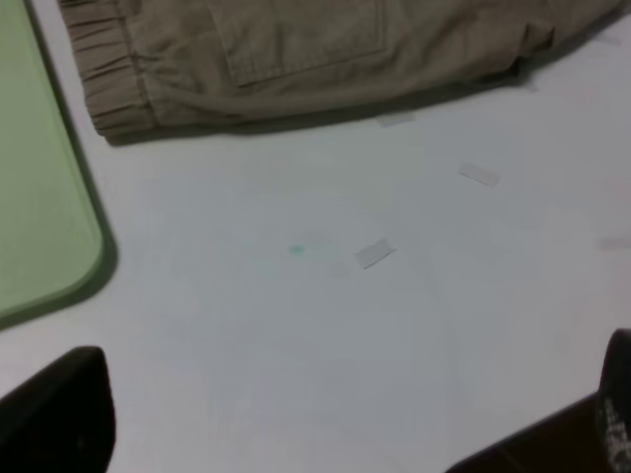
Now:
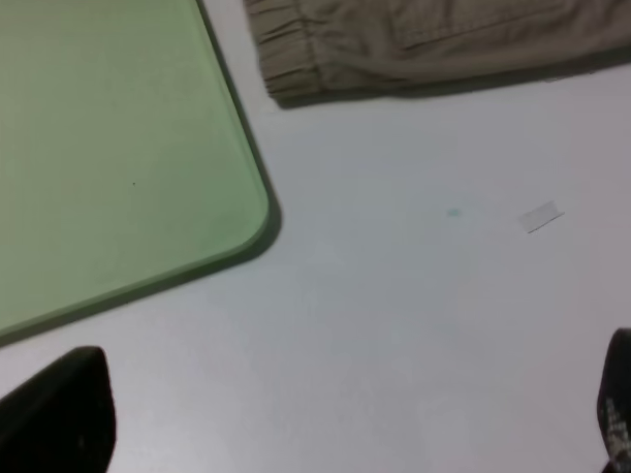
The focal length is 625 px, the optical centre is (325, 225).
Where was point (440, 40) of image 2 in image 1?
[273, 79]
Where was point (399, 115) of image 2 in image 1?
[237, 151]
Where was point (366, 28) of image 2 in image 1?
[199, 66]
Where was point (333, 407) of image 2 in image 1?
[170, 455]
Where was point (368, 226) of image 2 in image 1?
[207, 264]
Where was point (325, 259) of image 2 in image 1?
[163, 300]
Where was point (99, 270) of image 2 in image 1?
out of view
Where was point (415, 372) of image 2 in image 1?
[256, 409]
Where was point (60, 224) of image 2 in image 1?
out of view
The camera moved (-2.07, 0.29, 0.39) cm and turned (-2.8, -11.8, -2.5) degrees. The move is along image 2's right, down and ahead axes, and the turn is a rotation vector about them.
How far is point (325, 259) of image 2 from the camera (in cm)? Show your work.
Match in image 1: (163, 300)
Lens distortion: small
Without the rotation = (163, 300) rotated by (2.8, 11.8, 2.5) degrees = (293, 263)
Shift in x = 293 - 325 = -32 px
Pixels from centre = 293 - 325 = -32 px
Depth = (focal length * move right - pixels from centre * move ahead) / shift = (625 * (-2.07) - (-32) * 0.39) / (-32) = (-1293.75 - (-12.48)) / (-32) = -1281.27 / (-32) = 40.0 cm
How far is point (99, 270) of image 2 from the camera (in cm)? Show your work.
Match in image 1: out of view, so can't triangulate
Depth ~ 41.3 cm
